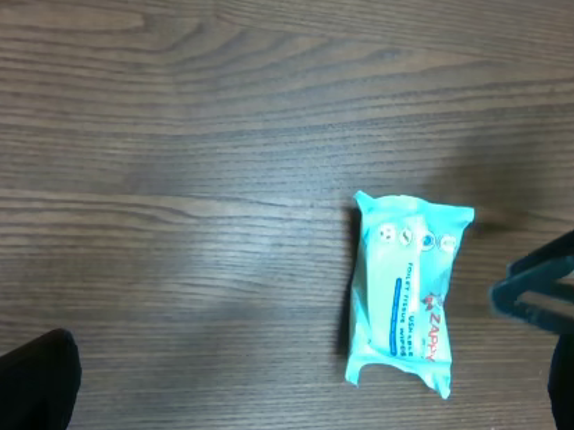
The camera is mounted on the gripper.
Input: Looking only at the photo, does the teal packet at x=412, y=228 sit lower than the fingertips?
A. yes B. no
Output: B.
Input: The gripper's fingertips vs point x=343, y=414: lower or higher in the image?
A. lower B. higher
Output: B.
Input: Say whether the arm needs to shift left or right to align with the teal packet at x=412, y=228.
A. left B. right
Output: B.
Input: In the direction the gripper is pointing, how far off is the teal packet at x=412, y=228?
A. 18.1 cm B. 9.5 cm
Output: A.
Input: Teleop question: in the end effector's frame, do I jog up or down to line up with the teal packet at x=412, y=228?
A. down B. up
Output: A.
